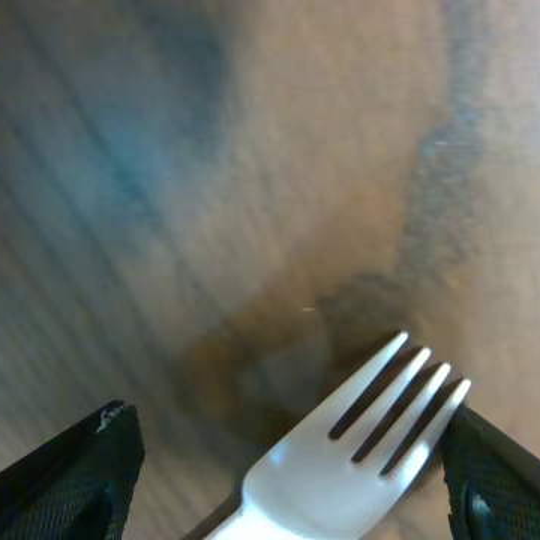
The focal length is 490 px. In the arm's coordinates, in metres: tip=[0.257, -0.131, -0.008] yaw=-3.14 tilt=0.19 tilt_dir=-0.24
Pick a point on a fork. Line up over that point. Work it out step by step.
Fork: at (353, 449)
Spot straight below the gripper: (285, 446)
Offset right in the image ≈ 0.013 m
Offset up in the image ≈ 0.001 m
Image right, in the arm's axes = (cos(yaw), sin(yaw)) = (cos(-3.14), sin(-3.14)) = (-1.000, -0.002)
Image up, in the arm's axes = (-sin(yaw), cos(yaw)) = (0.002, -1.000)
Move = offset right · image right + offset up · image up = 0.013 · (-1.000, -0.002) + 0.001 · (0.002, -1.000) = (-0.013, -0.001) m
New position = tip + move = (0.257, -0.131) + (-0.013, -0.001) = (0.244, -0.132) m
Length of the move = √((-0.013)² + (-0.001)²) = 0.013 m
Lined up to begin with (within 0.02 m)? 0.013 < 0.02, so yes
